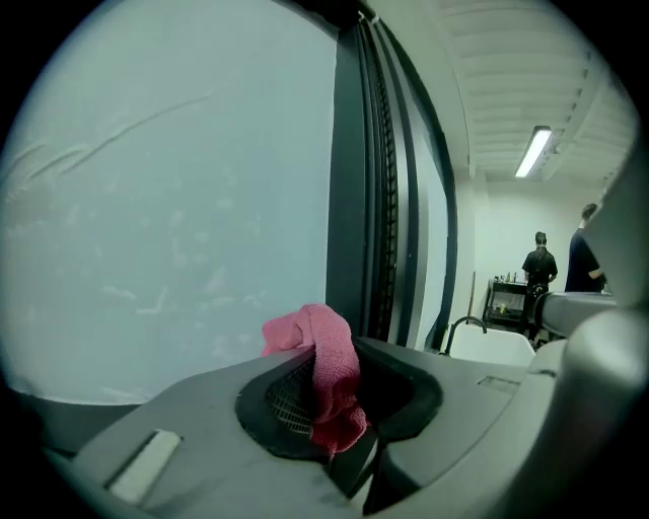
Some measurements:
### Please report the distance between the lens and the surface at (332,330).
Its depth is about 0.099 meters.

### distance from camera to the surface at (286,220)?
Maybe 0.149 meters.

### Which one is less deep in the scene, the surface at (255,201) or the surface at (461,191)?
The surface at (255,201), by the look of it.

